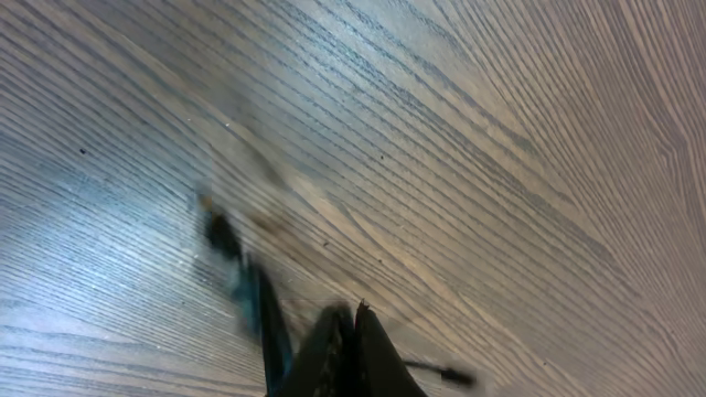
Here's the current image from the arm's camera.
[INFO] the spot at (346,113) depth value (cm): 21.1
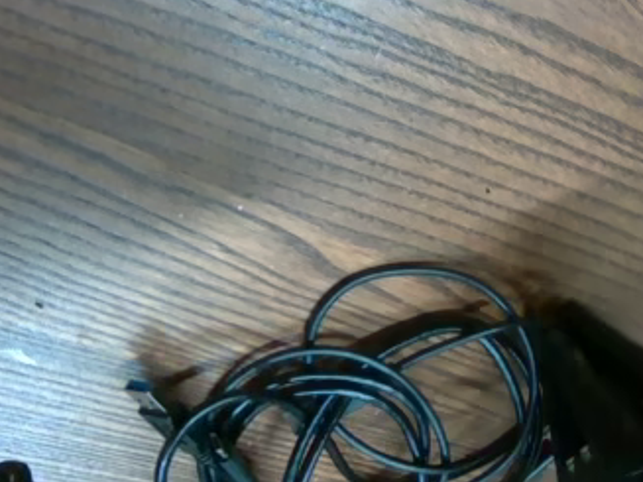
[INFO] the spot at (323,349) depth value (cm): 24.9
